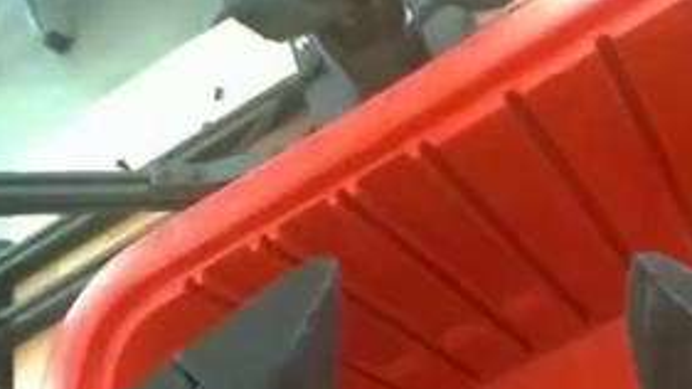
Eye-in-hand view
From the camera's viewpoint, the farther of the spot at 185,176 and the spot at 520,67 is the spot at 185,176.
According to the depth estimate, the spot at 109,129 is sixty-seven centimetres from the camera.
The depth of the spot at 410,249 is thirty centimetres.
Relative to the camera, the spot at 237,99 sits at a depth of sixty-one centimetres.
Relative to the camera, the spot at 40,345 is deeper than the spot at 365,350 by twenty-four centimetres.
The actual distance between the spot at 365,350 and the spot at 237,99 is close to thirty-one centimetres.
